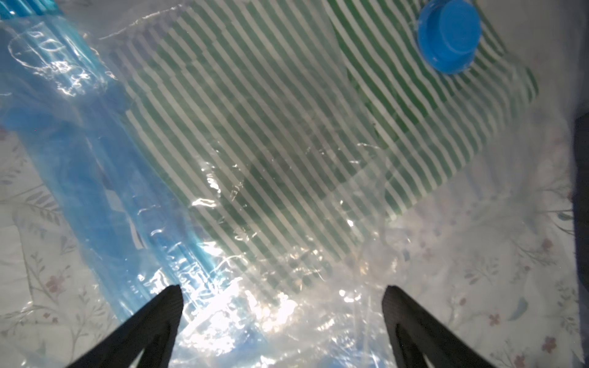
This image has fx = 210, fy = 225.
Prompt: the bag located at (x=414, y=248) less than 7 cm from the end effector fingertips
Reply YES or NO.
Response: NO.

